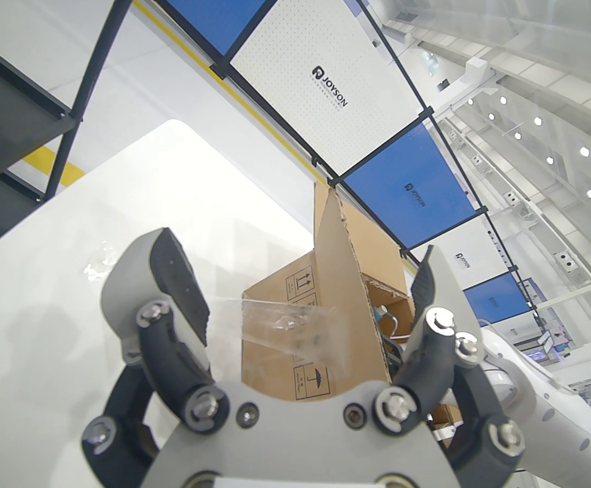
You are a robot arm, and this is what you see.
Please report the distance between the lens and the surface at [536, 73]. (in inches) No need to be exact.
151 inches
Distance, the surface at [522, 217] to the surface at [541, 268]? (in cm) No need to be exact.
105 centimetres
